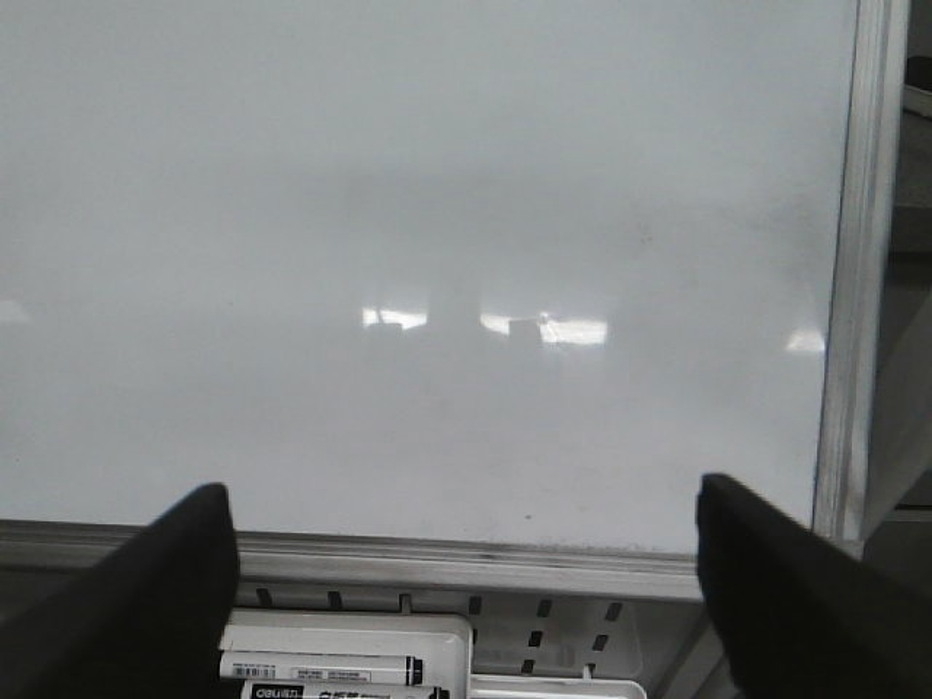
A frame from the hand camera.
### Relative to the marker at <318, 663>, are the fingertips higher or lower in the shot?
In the shot, the fingertips appear higher than the marker at <318, 663>.

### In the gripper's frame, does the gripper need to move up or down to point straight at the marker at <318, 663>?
The gripper should go down.

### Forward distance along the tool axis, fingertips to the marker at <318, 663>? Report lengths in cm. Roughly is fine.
22 centimeters along the approach axis.

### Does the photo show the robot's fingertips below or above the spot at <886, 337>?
The robot's fingertips appear below the spot at <886, 337> in the photo.

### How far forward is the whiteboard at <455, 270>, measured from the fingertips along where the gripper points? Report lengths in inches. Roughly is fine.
7 inches.

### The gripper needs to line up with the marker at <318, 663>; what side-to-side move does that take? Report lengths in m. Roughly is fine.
Roughly 0.08 meters left.

